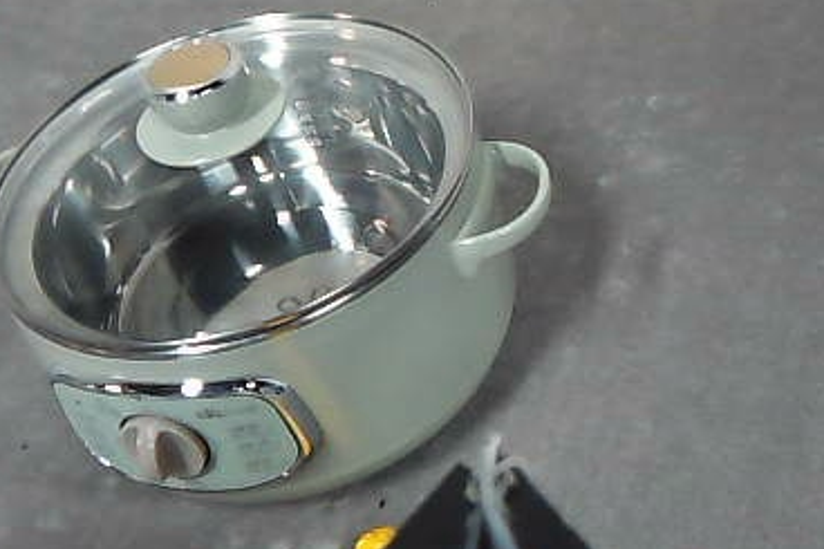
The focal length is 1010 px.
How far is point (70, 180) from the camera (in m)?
0.519
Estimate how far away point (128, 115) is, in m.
0.527
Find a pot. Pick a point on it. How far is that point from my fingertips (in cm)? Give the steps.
Where the fingertips would meet: at (502, 532), depth ≈ 12.3 cm
Pot: at (265, 261), depth ≈ 59.8 cm
Ahead = object depth - fingertip depth = 59.8 - 12.3 = 47.5 cm
Right of the fingertips ≈ -13.7 cm
Down from the fingertips ≈ -4.7 cm
Distance = √(ahead² + right² + down²) = √(47.5² + (-13.7)² + (-4.7)²) = 49.7 cm
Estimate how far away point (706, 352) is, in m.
0.532
